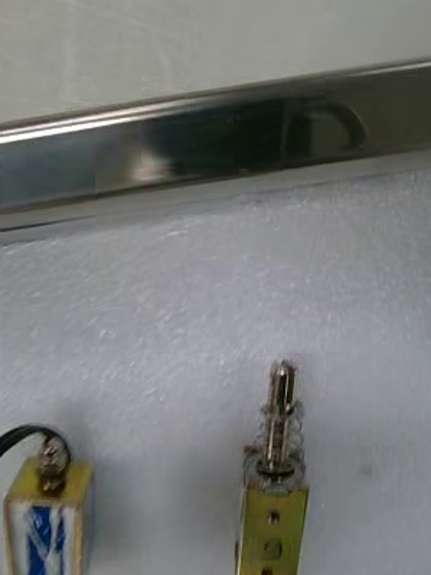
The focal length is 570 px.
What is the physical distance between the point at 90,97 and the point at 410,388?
90mm

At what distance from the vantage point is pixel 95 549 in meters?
0.137

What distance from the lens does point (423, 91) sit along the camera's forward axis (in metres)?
0.080

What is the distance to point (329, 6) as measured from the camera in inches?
4.17

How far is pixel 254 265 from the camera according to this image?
11.6 centimetres

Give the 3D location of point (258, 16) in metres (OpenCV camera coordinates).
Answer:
(0.008, -0.049, 0.106)

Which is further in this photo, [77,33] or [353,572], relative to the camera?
[353,572]

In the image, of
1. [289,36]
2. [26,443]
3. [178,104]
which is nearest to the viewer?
[178,104]

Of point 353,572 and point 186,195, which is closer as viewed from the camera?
point 186,195

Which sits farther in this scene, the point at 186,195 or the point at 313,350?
the point at 313,350

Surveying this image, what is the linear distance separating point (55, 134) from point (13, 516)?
79mm

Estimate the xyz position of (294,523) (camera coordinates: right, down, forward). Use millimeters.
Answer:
(17, 50, 115)

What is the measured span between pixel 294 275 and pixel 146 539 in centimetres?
7.5

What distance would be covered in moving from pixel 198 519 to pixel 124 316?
5.5 cm

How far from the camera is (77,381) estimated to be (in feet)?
0.405

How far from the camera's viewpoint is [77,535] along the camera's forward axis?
11.7 centimetres

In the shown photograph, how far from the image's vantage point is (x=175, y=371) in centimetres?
12.3

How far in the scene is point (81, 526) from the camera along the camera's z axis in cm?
11.7

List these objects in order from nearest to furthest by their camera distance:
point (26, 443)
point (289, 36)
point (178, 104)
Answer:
point (178, 104) → point (289, 36) → point (26, 443)

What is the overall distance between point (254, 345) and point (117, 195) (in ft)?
0.162

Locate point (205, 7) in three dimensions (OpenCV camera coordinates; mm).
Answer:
(-2, -50, 106)

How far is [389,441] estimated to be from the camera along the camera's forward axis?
0.128 m

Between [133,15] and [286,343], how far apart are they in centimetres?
6.9
